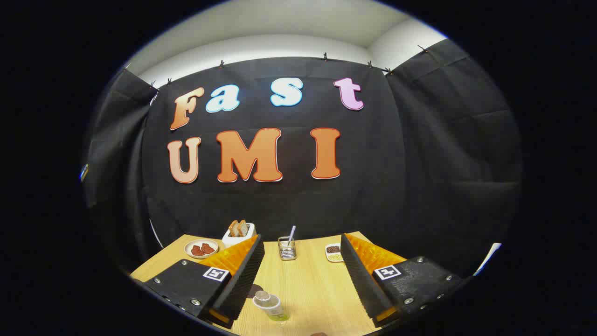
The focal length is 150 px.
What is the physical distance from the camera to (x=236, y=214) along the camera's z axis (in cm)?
71.7

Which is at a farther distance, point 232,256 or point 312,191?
point 312,191

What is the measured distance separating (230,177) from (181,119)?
580mm

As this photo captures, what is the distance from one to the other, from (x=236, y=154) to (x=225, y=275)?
72.4cm

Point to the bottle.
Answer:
(270, 305)

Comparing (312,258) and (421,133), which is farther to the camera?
(421,133)

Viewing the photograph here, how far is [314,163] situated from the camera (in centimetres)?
74.0

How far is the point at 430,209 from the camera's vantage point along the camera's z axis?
0.645m

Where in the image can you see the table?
(317, 289)

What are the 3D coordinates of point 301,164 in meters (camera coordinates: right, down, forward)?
(-0.011, -0.055, 0.734)

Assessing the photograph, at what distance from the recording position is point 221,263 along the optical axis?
3.16 inches

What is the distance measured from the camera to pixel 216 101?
694mm

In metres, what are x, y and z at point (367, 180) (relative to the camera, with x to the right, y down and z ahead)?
(0.346, 0.042, 0.772)

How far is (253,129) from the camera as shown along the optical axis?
0.709 meters

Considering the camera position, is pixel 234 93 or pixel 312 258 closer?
pixel 312 258

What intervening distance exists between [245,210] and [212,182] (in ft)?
0.800

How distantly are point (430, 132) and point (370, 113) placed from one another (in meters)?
0.405

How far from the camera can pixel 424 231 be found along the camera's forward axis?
0.669 m

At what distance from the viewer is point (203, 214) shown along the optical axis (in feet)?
2.345
